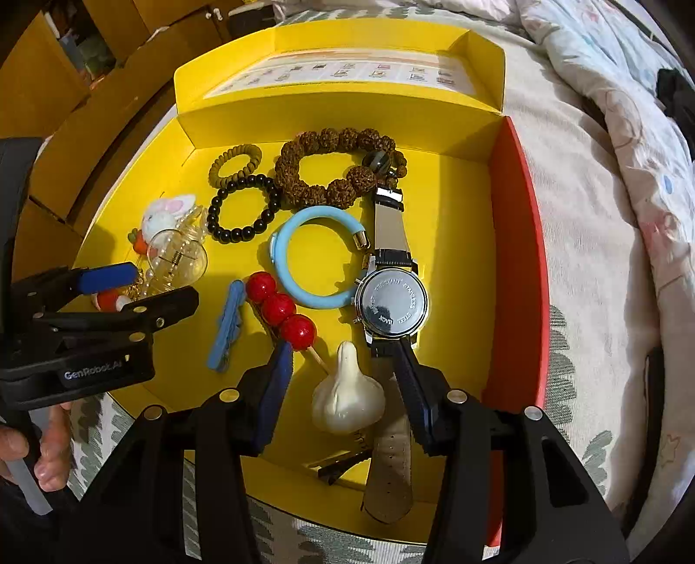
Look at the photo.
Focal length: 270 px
Input: Estimate the distance that separates the spot at pixel <444, 180> and the spot at pixel <143, 320>. Answer in inches.
Output: 8.3 inches.
Input: What's the distance from my viewpoint to the spot at pixel <509, 342>, in inches?
Output: 4.4 inches.
Input: I need the depth offset of the spot at pixel <156, 100> relative to the spot at pixel <272, 171>, please. Answer in inches.
Output: 18.3 inches.
Input: Does the camera see the spot at pixel <504, 322> at a greater distance than the spot at pixel <143, 320>?
Output: Yep.
Input: How far does the camera sit from the spot at pixel <332, 367>, in inches?
Output: 5.4 inches.
Input: the depth at the spot at pixel <444, 180>, in inches?
Output: 7.3 inches.
Input: Measure the spot at pixel <332, 367> to the spot at pixel <504, 322>, straight line. Answer in inches.
Output: 3.8 inches.
Input: How far is it from the spot at pixel <509, 342> over to the spot at pixel <156, 100>, in inches?
Output: 48.0 inches.
